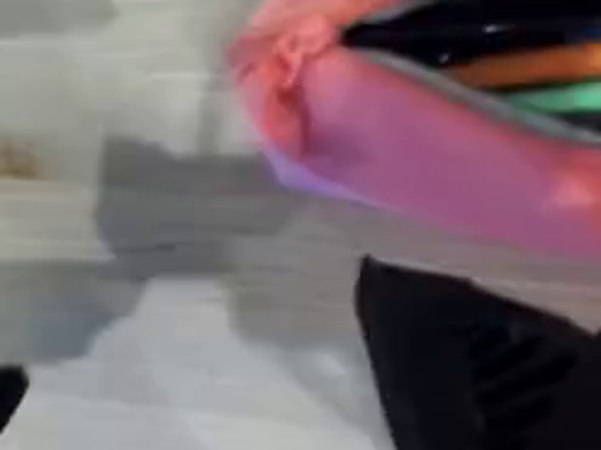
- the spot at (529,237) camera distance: 10.8 inches
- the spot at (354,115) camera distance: 10.1 inches
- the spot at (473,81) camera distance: 11.5 inches
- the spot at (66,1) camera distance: 13.3 inches
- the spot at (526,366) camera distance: 5.8 inches
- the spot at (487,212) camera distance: 10.7 inches
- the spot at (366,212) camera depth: 13.6 inches
